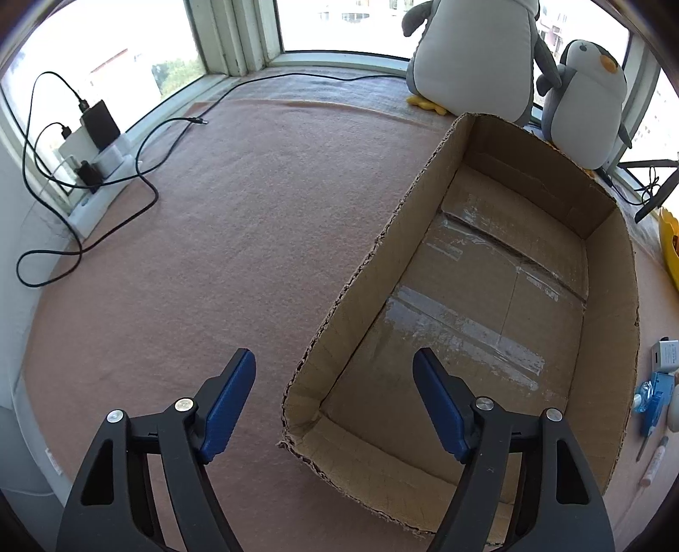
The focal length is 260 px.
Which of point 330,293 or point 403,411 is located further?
point 330,293

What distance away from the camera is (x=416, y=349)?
14.0 centimetres

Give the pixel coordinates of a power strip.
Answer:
(89, 211)

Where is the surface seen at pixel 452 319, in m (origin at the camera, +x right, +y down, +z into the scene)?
(0.071, 0.022, 0.146)

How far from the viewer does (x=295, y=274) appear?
0.557ft

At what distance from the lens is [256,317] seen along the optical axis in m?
0.158

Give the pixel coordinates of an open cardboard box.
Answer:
(610,322)

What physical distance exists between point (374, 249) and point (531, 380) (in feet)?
0.446

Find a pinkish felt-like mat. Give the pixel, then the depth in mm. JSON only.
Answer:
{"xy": [238, 237], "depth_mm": 186}

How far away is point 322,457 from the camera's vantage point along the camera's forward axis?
73mm

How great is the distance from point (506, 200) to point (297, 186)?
7.26 inches

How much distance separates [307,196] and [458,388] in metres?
0.173

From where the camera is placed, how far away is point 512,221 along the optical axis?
0.578 feet

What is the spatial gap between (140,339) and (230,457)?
109 mm

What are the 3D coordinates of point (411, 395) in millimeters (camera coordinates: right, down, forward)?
(41, 60, 128)

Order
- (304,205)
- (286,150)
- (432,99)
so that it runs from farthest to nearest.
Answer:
(432,99), (286,150), (304,205)

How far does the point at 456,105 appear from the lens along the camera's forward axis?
0.245m

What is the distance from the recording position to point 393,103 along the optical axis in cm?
28.0

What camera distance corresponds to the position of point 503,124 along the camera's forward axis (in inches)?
6.12

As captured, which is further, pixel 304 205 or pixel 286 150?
pixel 286 150
